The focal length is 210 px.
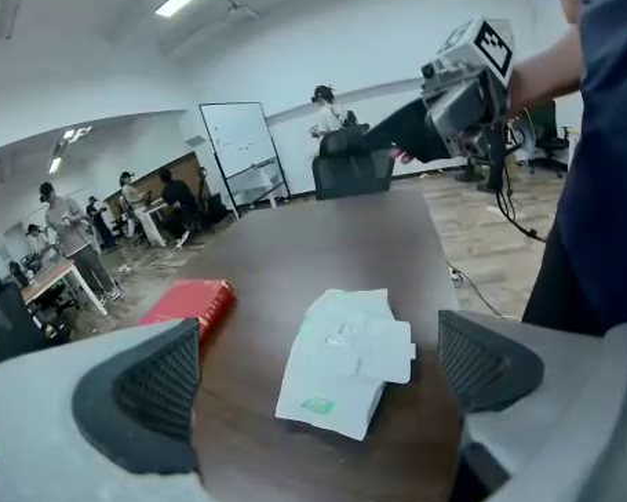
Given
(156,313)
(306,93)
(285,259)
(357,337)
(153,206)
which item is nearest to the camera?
(357,337)

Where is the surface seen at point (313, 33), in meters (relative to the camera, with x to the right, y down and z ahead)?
(-0.030, -3.092, 2.028)

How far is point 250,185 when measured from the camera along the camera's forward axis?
3.146m

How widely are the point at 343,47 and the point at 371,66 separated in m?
0.497

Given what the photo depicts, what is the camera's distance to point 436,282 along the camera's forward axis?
35.3 centimetres

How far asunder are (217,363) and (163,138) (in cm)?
477.2

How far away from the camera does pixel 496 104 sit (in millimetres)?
130

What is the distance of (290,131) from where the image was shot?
10.061 feet

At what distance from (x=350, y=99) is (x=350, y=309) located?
3.264 m

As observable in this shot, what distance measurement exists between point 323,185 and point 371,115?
7.434 feet

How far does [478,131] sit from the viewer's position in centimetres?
17.0

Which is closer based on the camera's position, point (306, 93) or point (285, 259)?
point (285, 259)

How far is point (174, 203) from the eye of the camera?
112.87 inches

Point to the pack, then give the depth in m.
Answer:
[349, 359], 0.250 m

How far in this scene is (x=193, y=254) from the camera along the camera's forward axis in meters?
2.872

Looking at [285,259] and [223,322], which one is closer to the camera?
[223,322]

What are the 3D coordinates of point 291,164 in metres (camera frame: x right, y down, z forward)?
(-0.396, -1.503, 3.421)

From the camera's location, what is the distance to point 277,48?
2.238 metres
